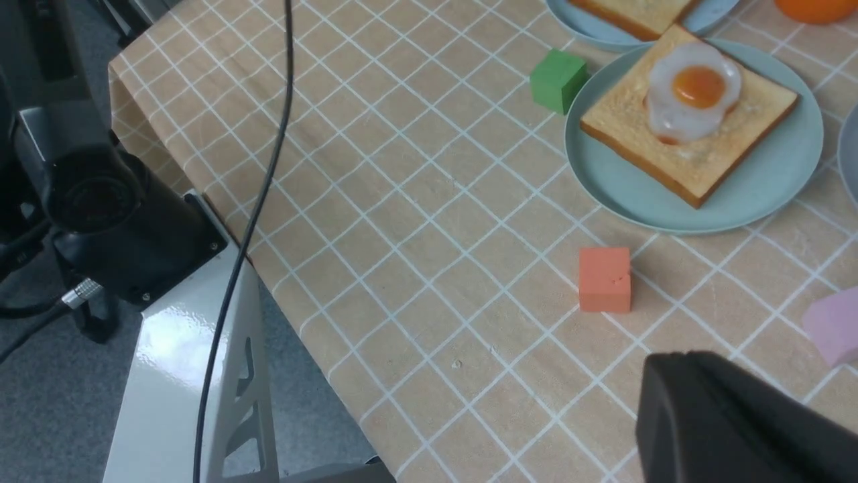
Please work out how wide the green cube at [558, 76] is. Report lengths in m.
0.041 m

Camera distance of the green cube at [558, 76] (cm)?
51.6 cm

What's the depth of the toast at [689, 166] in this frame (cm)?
46.0 cm

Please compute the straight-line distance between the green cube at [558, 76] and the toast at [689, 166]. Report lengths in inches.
5.3 in

